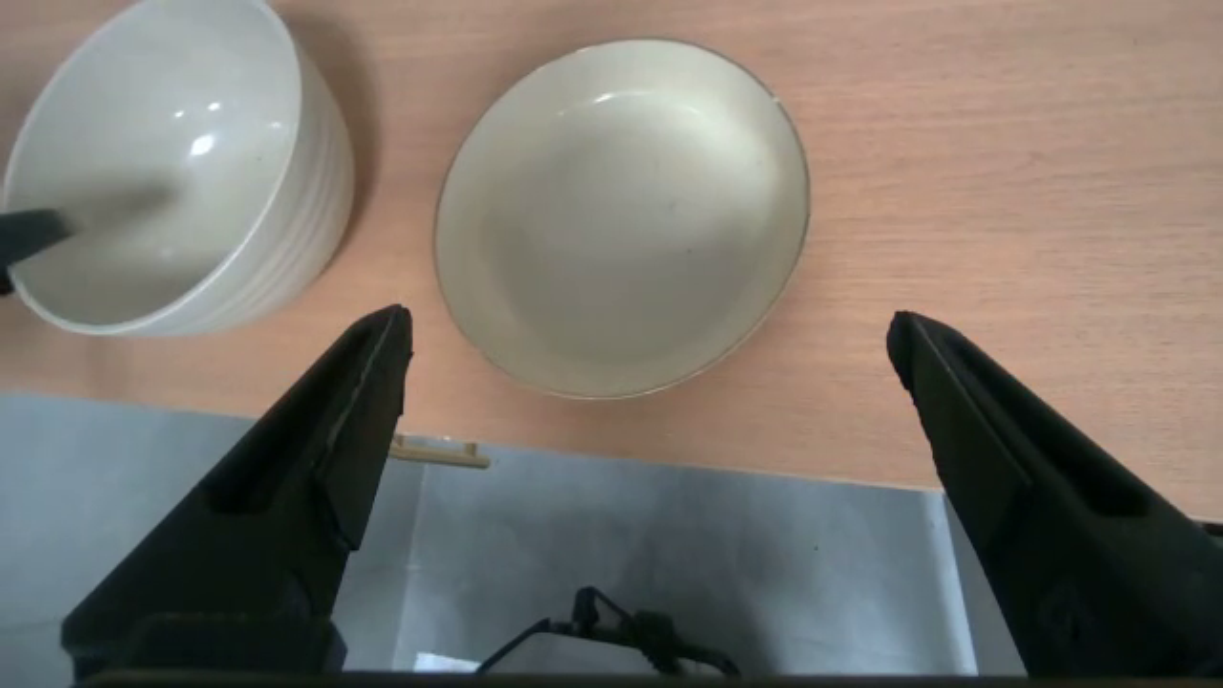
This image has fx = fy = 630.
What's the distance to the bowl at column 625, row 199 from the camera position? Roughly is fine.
Around 28 cm.
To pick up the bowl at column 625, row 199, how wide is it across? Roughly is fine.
Around 15 cm.
